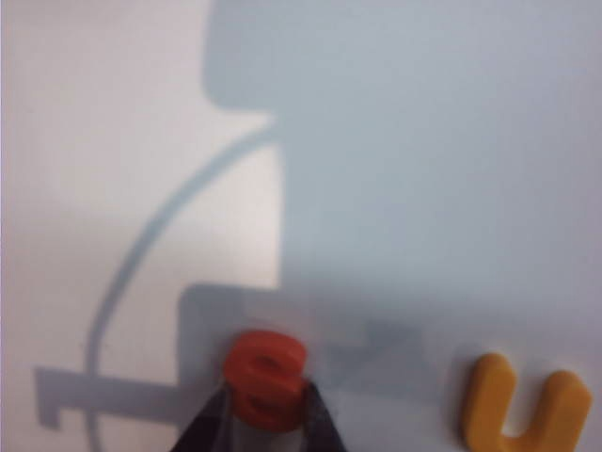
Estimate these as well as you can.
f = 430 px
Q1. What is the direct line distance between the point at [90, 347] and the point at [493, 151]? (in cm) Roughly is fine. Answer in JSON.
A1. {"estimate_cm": 11}

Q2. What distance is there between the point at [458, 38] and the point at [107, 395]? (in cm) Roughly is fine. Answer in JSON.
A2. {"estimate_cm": 12}

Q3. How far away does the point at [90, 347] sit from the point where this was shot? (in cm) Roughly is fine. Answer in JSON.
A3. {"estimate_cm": 11}

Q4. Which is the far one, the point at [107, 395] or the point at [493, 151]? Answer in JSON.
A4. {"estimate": "point at [107, 395]"}

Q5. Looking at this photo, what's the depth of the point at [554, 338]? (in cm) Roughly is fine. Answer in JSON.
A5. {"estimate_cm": 9}

